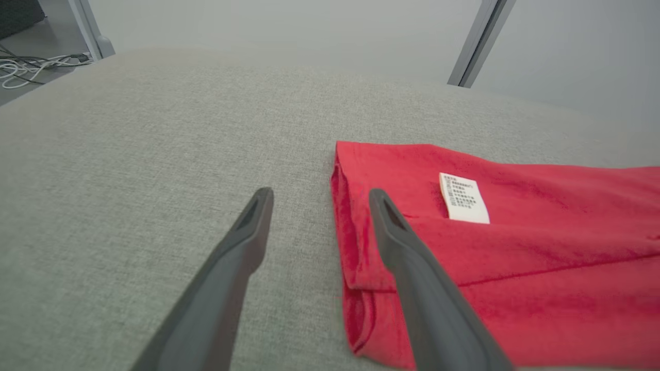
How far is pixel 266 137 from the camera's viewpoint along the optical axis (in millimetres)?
212

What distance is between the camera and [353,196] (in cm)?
16.0

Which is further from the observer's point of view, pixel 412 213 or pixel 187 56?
pixel 187 56

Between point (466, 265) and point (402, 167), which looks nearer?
point (466, 265)

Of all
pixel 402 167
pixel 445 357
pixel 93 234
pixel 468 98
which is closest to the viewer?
pixel 445 357

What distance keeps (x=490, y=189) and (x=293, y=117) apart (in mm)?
173

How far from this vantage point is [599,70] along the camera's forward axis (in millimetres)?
567

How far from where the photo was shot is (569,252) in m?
0.139

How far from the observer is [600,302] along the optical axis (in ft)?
0.416

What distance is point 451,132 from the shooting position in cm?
24.1

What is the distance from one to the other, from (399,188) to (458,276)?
6.5 centimetres

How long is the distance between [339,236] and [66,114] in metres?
0.276

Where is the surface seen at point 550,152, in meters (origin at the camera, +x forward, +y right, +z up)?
(0.233, 0.211, 0.024)

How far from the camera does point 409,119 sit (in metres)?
0.255

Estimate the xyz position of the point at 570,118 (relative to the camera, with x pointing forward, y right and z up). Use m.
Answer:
(0.299, 0.298, 0.072)

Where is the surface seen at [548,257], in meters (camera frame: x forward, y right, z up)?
(0.139, 0.126, -0.046)

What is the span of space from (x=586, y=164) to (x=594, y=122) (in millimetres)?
131

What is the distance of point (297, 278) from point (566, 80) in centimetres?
81.9

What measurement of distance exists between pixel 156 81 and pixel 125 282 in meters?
0.242

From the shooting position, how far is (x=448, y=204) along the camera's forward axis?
15.7 cm

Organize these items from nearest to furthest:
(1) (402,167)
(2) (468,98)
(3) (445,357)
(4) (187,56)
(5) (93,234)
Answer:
(3) (445,357)
(5) (93,234)
(1) (402,167)
(2) (468,98)
(4) (187,56)

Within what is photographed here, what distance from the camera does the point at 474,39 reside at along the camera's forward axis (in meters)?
0.578

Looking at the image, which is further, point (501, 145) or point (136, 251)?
point (501, 145)
